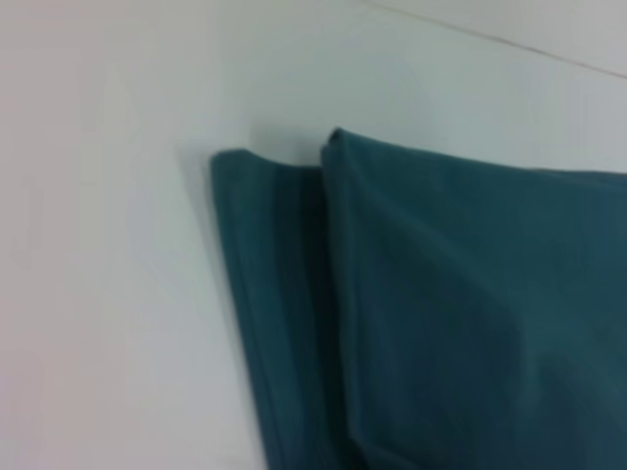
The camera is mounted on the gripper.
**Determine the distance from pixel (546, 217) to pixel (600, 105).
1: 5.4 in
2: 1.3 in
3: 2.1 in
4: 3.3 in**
1: 5.4 in

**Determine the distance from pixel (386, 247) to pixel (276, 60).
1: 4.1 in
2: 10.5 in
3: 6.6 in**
1: 4.1 in

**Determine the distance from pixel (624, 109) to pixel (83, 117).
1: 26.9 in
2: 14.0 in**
2: 14.0 in

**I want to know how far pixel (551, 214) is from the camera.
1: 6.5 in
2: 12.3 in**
2: 12.3 in

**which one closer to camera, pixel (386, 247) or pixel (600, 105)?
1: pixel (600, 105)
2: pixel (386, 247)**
2: pixel (386, 247)

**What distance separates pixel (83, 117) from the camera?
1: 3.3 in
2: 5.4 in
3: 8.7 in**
3: 8.7 in

